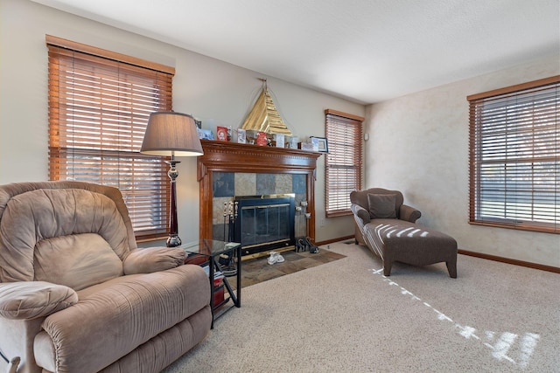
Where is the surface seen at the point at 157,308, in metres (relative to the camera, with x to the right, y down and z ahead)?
(-0.63, 0.63, 1.35)

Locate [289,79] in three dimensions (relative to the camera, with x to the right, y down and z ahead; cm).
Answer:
(13, -157, 383)

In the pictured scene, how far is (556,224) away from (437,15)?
2809 millimetres

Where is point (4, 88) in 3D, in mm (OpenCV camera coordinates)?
(-2188, -779, 2076)

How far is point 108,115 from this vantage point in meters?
2.51

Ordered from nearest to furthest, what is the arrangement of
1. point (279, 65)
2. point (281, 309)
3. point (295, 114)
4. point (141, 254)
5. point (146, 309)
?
point (146, 309) < point (141, 254) < point (281, 309) < point (279, 65) < point (295, 114)

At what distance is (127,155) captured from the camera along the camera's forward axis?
2.60m

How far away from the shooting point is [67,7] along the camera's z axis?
7.35ft

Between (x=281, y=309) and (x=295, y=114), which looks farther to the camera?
(x=295, y=114)

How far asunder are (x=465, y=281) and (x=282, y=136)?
2.74m

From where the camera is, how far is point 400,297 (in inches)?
94.7

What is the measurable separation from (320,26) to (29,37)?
98.3 inches

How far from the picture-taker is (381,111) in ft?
15.8

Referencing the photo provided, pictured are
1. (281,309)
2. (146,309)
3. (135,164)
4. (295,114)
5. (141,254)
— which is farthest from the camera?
(295,114)

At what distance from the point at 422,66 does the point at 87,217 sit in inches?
154

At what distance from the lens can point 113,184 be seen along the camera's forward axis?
2.54 metres

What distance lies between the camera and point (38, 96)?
2197 millimetres

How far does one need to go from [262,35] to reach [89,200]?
2.16m

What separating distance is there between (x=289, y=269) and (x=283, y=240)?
73 cm

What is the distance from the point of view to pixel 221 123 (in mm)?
3240

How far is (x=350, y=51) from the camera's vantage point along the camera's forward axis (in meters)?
2.94

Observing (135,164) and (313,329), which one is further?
(135,164)
